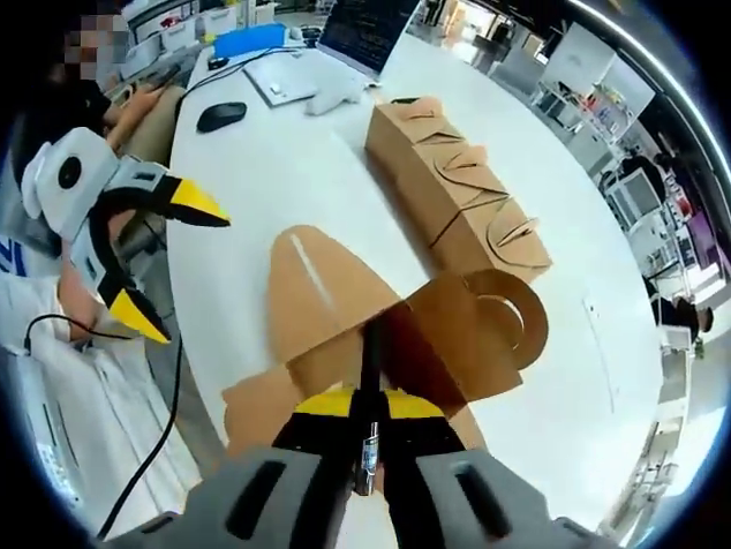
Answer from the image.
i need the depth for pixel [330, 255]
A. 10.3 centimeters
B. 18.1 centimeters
B
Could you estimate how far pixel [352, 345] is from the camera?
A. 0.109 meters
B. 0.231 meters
B
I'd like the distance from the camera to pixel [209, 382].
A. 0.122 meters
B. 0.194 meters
B
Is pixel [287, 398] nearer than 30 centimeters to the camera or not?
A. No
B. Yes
B
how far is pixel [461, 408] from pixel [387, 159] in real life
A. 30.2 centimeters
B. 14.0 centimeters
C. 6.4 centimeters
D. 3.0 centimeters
A
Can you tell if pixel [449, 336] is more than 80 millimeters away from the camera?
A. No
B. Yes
B
